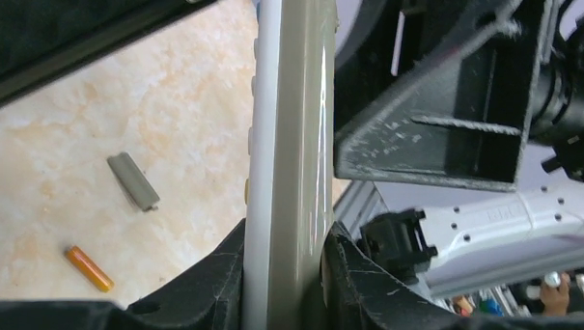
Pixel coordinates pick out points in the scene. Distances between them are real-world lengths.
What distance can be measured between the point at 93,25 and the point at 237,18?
19.32 inches

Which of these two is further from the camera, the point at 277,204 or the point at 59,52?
the point at 59,52

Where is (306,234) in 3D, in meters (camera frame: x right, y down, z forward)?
(0.003, 0.017, 0.098)

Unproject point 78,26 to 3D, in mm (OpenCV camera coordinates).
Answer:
(-114, -74, 223)

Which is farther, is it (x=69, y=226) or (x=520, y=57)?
(x=69, y=226)

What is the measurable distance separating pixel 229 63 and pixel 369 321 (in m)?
0.58

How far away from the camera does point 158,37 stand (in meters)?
0.50

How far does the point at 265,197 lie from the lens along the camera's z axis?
0.324 ft

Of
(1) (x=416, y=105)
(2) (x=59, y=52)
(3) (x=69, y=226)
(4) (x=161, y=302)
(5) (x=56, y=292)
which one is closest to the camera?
(4) (x=161, y=302)

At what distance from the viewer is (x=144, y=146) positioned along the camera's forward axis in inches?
16.36

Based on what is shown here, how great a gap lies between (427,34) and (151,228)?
0.29m

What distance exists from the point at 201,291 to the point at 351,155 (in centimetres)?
7.3

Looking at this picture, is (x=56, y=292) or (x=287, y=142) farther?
(x=56, y=292)

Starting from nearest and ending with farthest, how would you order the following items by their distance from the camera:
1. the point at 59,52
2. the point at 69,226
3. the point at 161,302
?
the point at 161,302, the point at 59,52, the point at 69,226

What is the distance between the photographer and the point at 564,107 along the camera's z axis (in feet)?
0.73

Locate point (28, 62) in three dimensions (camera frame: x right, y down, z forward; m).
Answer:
(-0.140, -0.054, 0.219)

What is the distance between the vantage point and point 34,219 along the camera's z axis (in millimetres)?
302

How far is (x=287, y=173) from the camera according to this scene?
100 millimetres

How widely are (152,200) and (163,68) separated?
0.18 metres

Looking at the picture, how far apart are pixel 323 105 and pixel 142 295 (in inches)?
11.76

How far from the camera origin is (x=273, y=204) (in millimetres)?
98

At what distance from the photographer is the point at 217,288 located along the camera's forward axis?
0.09 m

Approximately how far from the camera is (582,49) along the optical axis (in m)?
0.22
